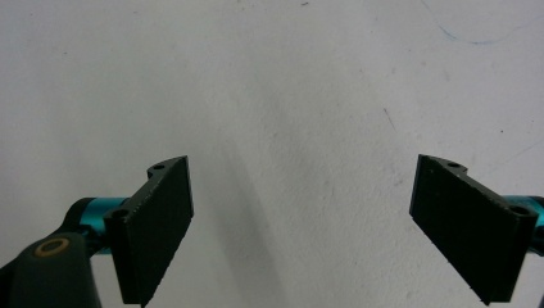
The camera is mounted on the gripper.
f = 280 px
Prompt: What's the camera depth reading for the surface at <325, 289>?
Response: 16.2 centimeters

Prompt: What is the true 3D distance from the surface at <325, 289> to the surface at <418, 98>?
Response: 13.6 centimeters

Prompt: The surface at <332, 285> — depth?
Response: 16.3 centimeters

